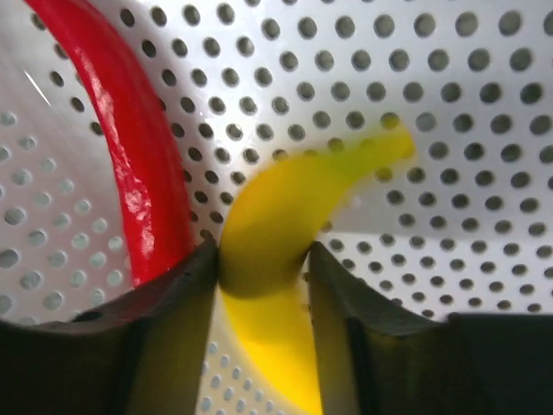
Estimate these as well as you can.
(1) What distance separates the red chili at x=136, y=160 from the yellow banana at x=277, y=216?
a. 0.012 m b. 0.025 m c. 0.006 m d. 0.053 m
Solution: d.
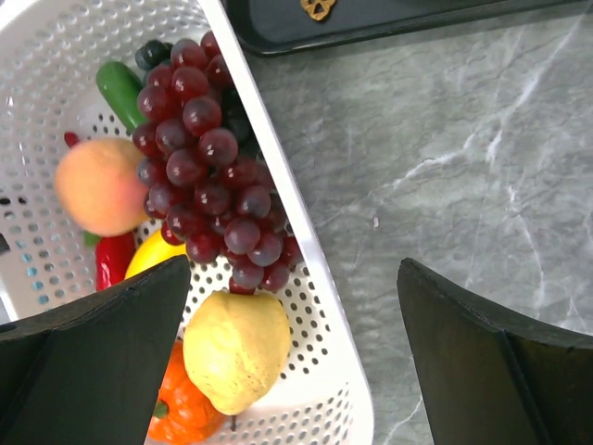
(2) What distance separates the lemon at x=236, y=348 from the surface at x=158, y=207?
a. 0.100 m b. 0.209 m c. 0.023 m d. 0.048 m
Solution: a.
